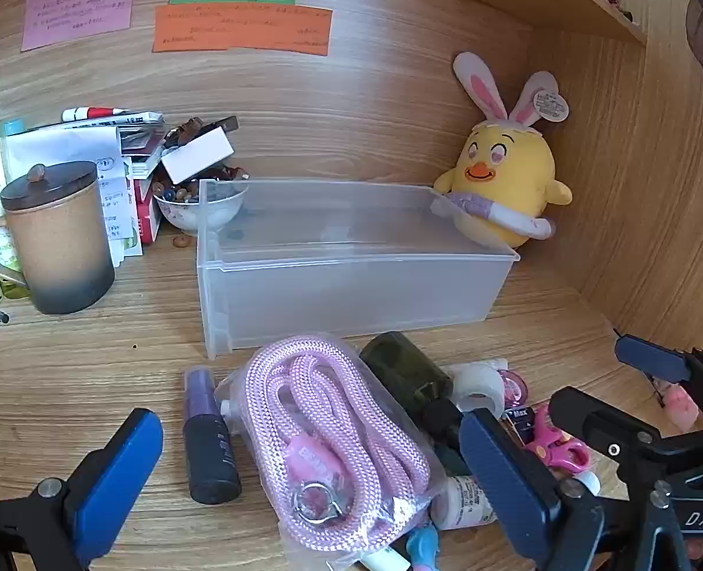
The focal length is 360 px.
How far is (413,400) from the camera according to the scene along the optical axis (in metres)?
0.192

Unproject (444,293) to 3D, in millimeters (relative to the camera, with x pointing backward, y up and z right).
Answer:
(-282, -5, 75)

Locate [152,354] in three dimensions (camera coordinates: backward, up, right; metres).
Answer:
(-0.224, -0.048, -0.141)

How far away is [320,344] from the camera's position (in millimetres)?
195

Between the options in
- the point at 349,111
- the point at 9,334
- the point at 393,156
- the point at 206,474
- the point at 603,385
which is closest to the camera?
the point at 206,474

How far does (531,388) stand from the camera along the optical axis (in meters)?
0.260

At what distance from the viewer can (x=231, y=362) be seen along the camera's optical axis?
0.235 m

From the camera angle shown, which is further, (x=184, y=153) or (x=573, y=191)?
(x=573, y=191)

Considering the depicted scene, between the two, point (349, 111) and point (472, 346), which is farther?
point (349, 111)

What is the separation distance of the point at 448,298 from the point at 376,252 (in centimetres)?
13.1

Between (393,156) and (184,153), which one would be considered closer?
(184,153)

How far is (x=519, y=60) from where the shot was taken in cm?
44.0

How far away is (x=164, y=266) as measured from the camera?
316 millimetres

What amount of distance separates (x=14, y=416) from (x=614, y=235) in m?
0.615

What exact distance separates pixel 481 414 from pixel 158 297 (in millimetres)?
274

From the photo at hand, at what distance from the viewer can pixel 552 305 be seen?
37.9 cm

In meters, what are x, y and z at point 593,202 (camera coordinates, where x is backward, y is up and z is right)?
(-0.388, 0.113, 0.322)

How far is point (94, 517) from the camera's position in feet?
0.168

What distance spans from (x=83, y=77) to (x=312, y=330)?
1.292 ft

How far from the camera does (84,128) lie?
21.3 cm

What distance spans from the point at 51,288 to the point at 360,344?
256 mm

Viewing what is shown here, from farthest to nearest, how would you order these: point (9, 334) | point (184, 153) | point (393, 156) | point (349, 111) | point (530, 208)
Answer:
point (393, 156)
point (349, 111)
point (530, 208)
point (184, 153)
point (9, 334)

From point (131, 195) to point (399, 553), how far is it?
0.357 metres
